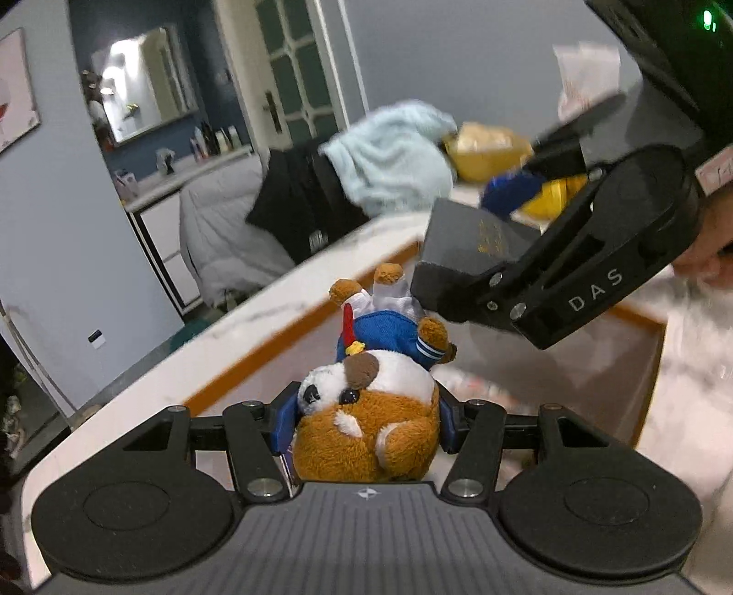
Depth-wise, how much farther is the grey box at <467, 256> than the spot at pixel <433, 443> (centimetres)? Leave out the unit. 5.8
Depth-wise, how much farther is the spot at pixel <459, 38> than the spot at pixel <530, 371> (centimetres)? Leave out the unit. 42.0
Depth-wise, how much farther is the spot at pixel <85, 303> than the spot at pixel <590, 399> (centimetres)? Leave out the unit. 104.3
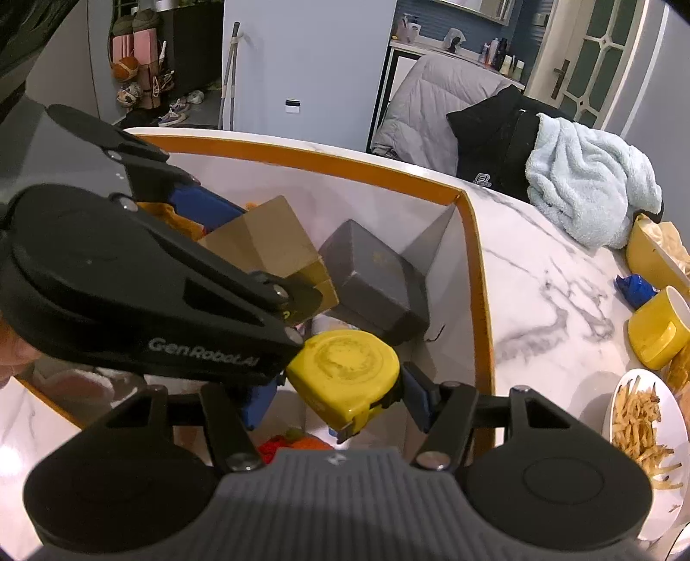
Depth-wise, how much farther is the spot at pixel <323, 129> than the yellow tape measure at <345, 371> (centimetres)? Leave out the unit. 161.3
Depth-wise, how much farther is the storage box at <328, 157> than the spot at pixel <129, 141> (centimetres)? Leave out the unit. 9.8
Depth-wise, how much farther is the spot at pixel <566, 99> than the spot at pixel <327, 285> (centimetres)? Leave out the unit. 93.4
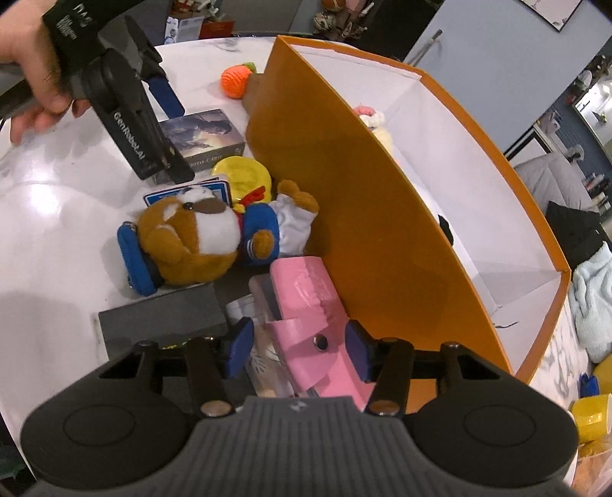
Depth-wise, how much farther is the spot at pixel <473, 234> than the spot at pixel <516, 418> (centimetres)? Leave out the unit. 26.5
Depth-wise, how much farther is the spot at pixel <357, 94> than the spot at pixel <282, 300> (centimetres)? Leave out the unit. 12.9
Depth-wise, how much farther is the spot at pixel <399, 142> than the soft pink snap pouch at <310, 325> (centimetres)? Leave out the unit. 22.1
